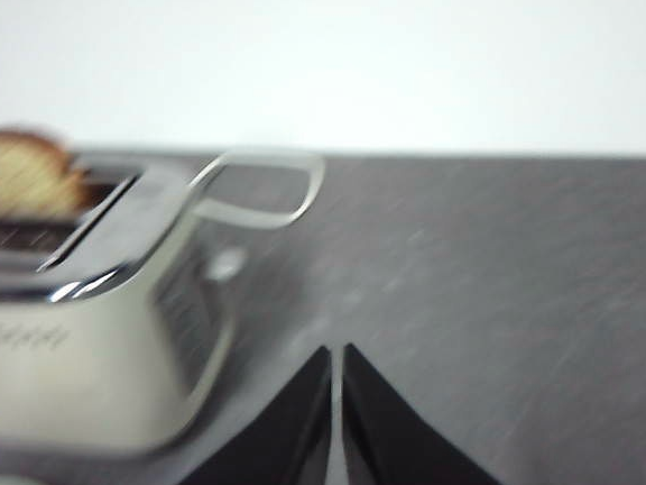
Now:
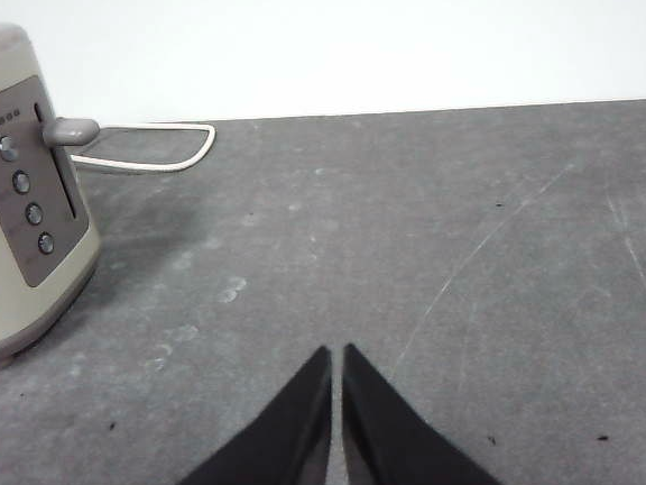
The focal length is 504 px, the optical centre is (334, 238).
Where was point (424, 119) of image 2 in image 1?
[522, 169]
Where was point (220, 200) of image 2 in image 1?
[324, 268]
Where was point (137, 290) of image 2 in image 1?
[260, 376]
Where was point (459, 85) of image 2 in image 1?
[562, 135]
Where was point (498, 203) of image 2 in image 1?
[592, 303]
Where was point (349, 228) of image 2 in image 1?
[444, 320]
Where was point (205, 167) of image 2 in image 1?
[310, 220]
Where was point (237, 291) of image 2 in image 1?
hidden
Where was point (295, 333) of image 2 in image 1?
hidden
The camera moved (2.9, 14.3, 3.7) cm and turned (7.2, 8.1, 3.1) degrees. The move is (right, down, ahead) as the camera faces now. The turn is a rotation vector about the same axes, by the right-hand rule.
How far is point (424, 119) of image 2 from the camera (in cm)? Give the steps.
Match in image 1: (522, 169)
Lens distortion: small
Corrected for the turn = (522, 169) rotated by (-7.2, -8.1, -3.1) degrees = (441, 227)
Disparity in y = 227 − 119 = 108 px
Pixels from centre = 227 − 238 = -11 px
Depth = (focal length × move down − pixels from centre × move ahead) ÷ disparity = (504 × 14.3 − (-11) × 3.7) ÷ 108 = (7207.2 − (-40.7)) ÷ 108 = 7247.9 ÷ 108 = 67.1 cm
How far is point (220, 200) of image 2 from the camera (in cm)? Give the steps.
Match in image 1: (324, 268)
Lens distortion: small
Corrected for the turn = (324, 268) rotated by (-7.2, -8.1, -3.1) degrees = (255, 336)
Disparity in y = 336 − 200 = 136 px
Pixels from centre = 336 − 238 = 98 px
Depth = (focal length × move down − pixels from centre × move ahead) ÷ disparity = (504 × 14.3 − 98 × 3.7) ÷ 136 = (7207.2 − 362.6) ÷ 136 = 6844.6 ÷ 136 = 50.3 cm
